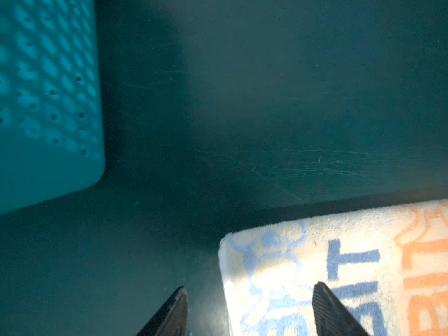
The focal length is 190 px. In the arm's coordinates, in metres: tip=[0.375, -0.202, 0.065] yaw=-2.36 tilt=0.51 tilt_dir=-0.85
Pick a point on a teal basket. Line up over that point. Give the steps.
Teal basket: pixel (44, 158)
Spot straight below the gripper: (244, 254)
Offset right in the picture ≈ -0.095 m
Offset up in the picture ≈ 0.062 m
Picture right, in the arm's axes = (cos(yaw), sin(yaw)) = (cos(-2.36), sin(-2.36)) = (-0.710, -0.704)
Picture up, in the arm's axes = (-sin(yaw), cos(yaw)) = (0.704, -0.710)
Move = offset right * picture right + offset up * picture up = -0.095 * (-0.710, -0.704) + 0.062 * (0.704, -0.710) = (0.111, 0.023) m
Target = tip + move = (0.375, -0.202) + (0.111, 0.023) = (0.486, -0.179) m
Distance to move = sqrt(0.111^2 + 0.023^2) = 0.113 m
Lined up before moving (within 0.02 m)? 0.113 >= 0.02, so no
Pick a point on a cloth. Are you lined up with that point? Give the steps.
Cloth: pixel (419, 266)
Spot straight below the gripper: (244, 254)
Offset right in the picture ≈ 0.143 m
Offset up in the picture ≈ -0.012 m
Picture right, in the arm's axes = (cos(yaw), sin(yaw)) = (cos(-2.36), sin(-2.36)) = (-0.710, -0.704)
Picture up, in the arm's axes = (-sin(yaw), cos(yaw)) = (0.704, -0.710)
Move = offset right * picture right + offset up * picture up = 0.143 * (-0.710, -0.704) + (-0.012) * (0.704, -0.710) = (-0.110, -0.092) m
Target = tip + move = (0.375, -0.202) + (-0.110, -0.092) = (0.265, -0.294) m
Distance to move = sqrt((-0.110)^2 + (-0.092)^2) = 0.143 m
Lined up (within 0.02 m)? 0.143 >= 0.02, so no
